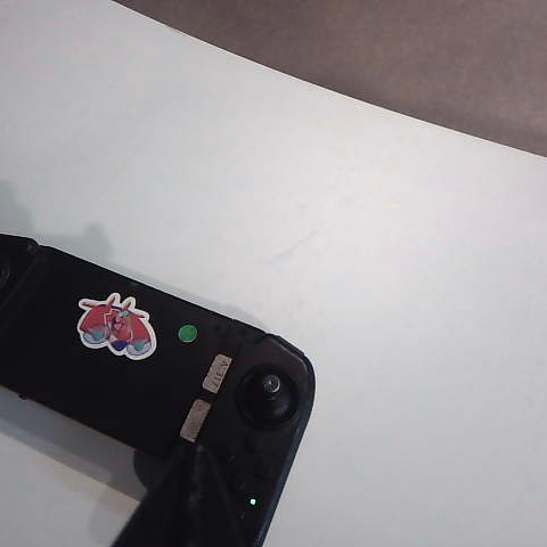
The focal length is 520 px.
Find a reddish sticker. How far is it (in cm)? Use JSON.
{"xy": [111, 324], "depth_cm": 27.1}
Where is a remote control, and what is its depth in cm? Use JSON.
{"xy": [206, 392], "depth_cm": 25.1}
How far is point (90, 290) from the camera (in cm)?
28.0
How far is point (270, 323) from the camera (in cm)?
29.7
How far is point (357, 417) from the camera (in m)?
0.273
